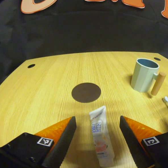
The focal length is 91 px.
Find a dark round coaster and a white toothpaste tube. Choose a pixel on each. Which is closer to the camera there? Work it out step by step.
Dark round coaster: at (86, 92), depth ≈ 24.7 cm
White toothpaste tube: at (101, 136), depth ≈ 13.5 cm
Comparison: 13.5 < 24.7
Answer: white toothpaste tube
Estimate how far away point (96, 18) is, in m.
0.419
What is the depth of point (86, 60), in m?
0.435
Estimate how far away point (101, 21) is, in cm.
43.3
